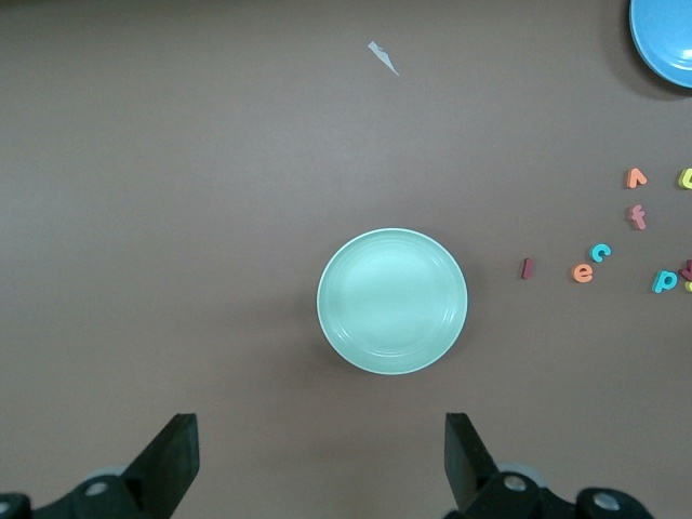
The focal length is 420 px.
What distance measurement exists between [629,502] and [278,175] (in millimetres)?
517

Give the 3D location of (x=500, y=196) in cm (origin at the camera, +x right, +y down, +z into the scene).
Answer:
(20.0, -9.0, 55.6)

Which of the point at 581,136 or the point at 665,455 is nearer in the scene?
the point at 581,136

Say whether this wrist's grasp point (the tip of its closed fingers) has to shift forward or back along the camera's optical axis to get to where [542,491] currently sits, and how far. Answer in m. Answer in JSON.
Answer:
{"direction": "back", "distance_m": 0.062}

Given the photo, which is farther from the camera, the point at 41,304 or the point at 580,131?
the point at 41,304

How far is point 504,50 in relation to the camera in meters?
0.53

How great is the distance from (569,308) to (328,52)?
0.47 metres

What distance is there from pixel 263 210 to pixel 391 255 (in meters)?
0.18

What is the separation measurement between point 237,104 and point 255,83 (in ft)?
0.12

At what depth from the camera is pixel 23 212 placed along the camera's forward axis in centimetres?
56.6

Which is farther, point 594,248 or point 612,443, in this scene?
point 612,443

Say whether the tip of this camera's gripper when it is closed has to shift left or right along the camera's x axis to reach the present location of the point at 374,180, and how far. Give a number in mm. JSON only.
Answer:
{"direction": "right", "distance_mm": 44}

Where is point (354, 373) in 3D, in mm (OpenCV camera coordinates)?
(7, 154, 591)

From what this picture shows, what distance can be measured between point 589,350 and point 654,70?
369 mm

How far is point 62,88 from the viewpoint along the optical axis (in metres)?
0.54

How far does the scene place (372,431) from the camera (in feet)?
1.97

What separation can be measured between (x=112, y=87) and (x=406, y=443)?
2.070ft

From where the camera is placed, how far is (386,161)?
55.2cm

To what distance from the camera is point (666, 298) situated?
1.874ft

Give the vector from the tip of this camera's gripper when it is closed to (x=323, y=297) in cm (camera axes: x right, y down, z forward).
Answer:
(-2.4, -1.8, 39.4)

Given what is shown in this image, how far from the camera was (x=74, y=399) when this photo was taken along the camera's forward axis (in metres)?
0.60

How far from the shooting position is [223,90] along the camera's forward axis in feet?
1.78

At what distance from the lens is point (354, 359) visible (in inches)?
22.17

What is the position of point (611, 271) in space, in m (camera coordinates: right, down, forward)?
(0.358, 0.011, 0.567)

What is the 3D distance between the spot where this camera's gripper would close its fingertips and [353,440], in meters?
0.48
